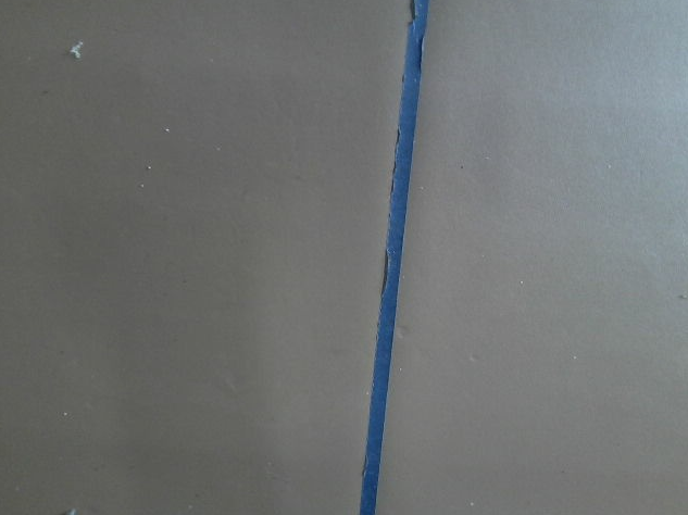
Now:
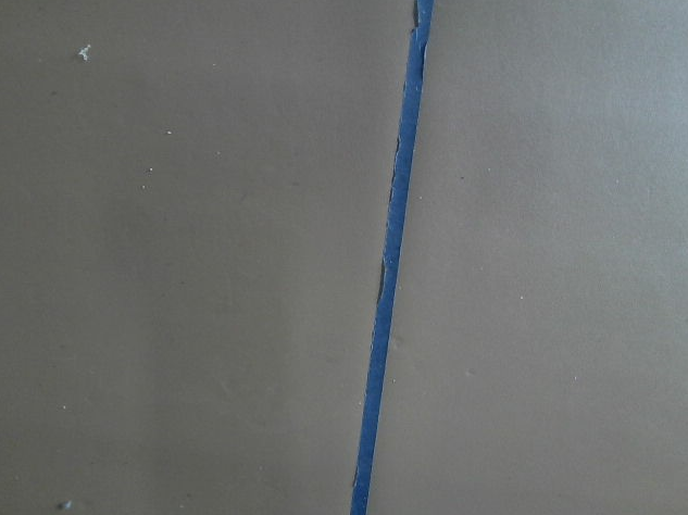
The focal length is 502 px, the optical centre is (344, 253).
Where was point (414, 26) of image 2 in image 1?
[411, 19]
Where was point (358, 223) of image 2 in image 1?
[360, 215]
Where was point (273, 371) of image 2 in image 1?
[280, 365]
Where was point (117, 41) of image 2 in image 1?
[111, 37]
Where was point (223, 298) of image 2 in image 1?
[227, 295]
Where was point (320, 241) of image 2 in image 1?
[323, 235]
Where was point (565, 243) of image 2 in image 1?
[562, 228]
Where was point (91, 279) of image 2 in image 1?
[91, 282]
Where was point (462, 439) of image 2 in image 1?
[468, 423]
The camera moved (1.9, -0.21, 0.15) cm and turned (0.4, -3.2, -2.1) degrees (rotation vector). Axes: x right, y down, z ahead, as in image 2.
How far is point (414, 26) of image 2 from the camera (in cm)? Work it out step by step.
In image 1: (411, 19)
Lens distortion: small
With the camera's turn undone = (411, 19) rotated by (-0.4, 3.2, 2.1) degrees = (448, 24)
Parallax in x = 448 − 414 = 34 px
Pixels from centre = 448 − 344 = 104 px
Depth = (focal length × move right − pixels from centre × move ahead) / parallax = (502 × 1.9 − 104 × 0.15) / 34 = (953.8 − 15.6) / 34 = 938.2 / 34 = 27.6 cm
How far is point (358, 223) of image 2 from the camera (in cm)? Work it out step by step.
In image 1: (360, 215)
Lens distortion: small
With the camera's turn undone = (360, 215) rotated by (-0.4, 3.2, 2.1) degrees = (389, 220)
Parallax in x = 389 − 358 = 31 px
Pixels from centre = 389 − 344 = 45 px
Depth = (focal length × move right − pixels from centre × move ahead) / parallax = (502 × 1.9 − 45 × 0.15) / 31 = (953.8 − 6.75) / 31 = 947.05 / 31 = 30.5 cm
